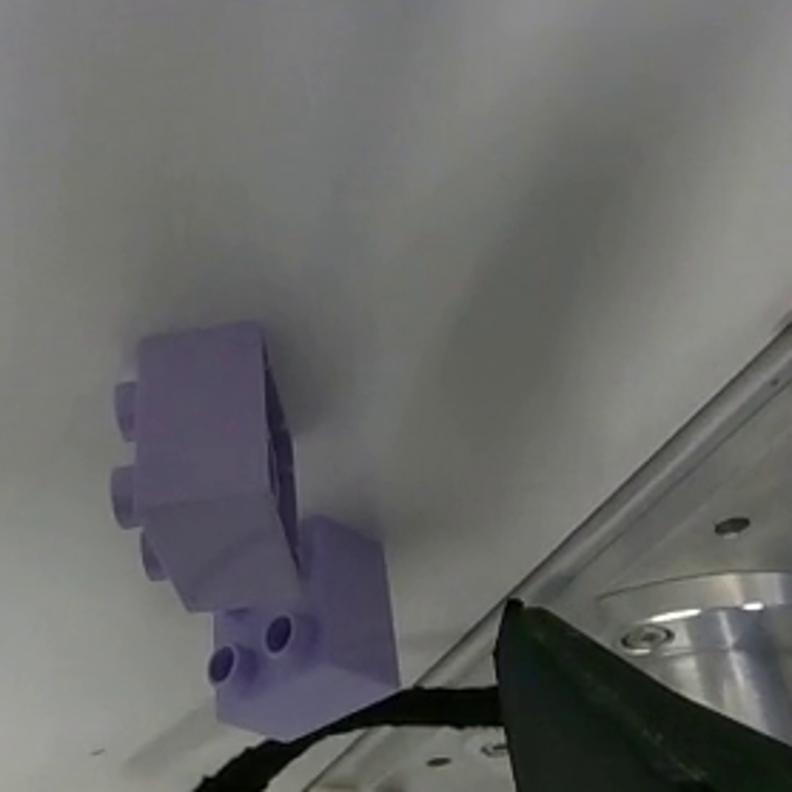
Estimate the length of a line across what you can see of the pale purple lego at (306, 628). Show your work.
True span ≈ 3.5 cm
Opposite edges: (216, 639), (391, 618)
Span in pixels = √((391 - 216)² + (639 - 618)²) = 176 px
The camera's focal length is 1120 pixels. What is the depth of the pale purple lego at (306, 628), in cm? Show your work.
Distance = focal length × true span / span in pixels = 1120 × 3.5 / 176 = 22.3 cm
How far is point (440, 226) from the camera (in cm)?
15.5
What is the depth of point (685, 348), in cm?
17.9
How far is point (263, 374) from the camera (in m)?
0.164
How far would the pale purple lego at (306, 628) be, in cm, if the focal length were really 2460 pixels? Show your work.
Distance = focal length × true span / span in pixels = 2460 × 3.5 / 176 = 48.9 cm
